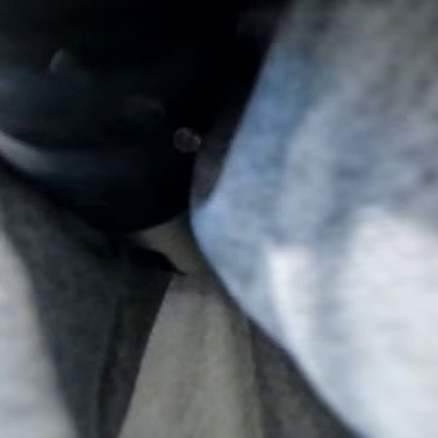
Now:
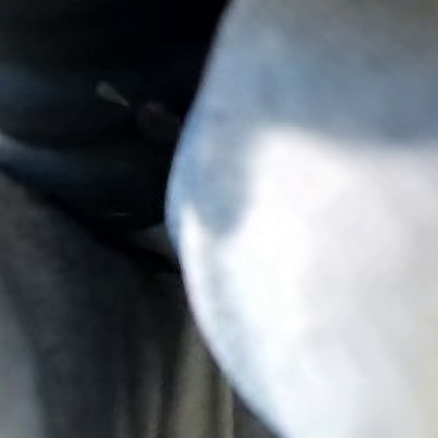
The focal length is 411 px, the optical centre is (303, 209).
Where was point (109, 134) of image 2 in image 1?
on the gripper
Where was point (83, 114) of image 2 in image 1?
on the gripper
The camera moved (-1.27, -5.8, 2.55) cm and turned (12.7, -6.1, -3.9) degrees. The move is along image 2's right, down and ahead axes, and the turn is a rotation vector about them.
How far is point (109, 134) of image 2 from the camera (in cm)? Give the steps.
Same point in image 1: it moves with the camera, so can't triangulate
Estimated depth ≈ 7.0 cm
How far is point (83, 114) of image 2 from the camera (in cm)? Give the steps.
Same point in image 1: it moves with the camera, so can't triangulate
Estimated depth ≈ 6.6 cm
